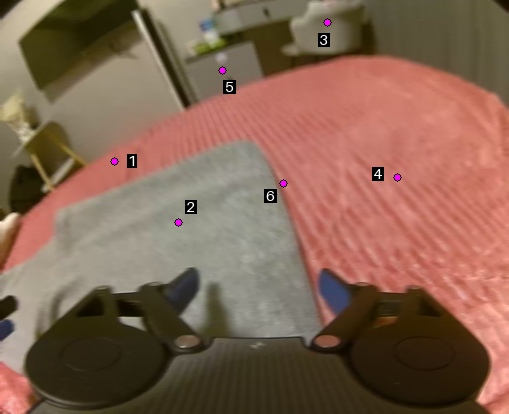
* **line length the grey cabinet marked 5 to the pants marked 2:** 132 cm.
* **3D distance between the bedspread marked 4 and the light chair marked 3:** 121 cm.
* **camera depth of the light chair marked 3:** 88 cm.
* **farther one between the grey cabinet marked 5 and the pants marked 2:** The grey cabinet.
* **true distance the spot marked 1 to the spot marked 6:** 42 cm.
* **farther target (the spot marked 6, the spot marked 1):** The spot marked 1.
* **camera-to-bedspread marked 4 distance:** 21 cm.
